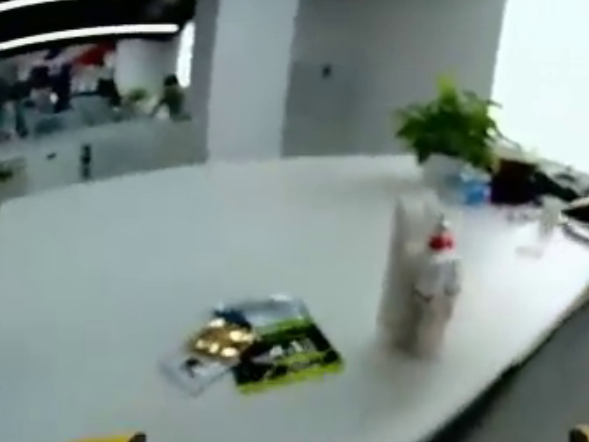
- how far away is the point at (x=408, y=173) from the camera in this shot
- 1.40m
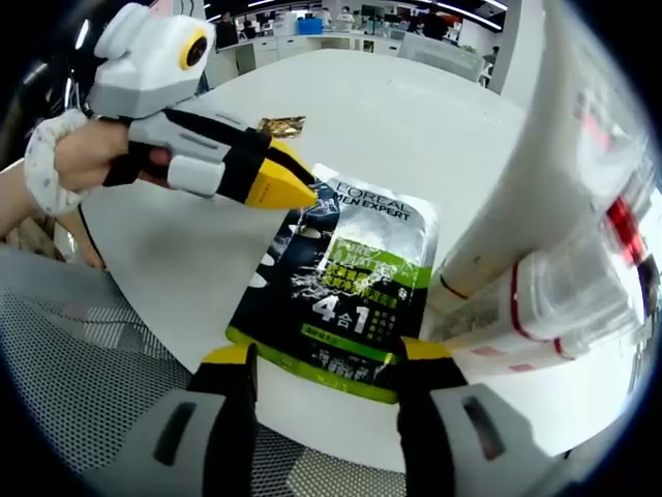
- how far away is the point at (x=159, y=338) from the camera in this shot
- 0.12m
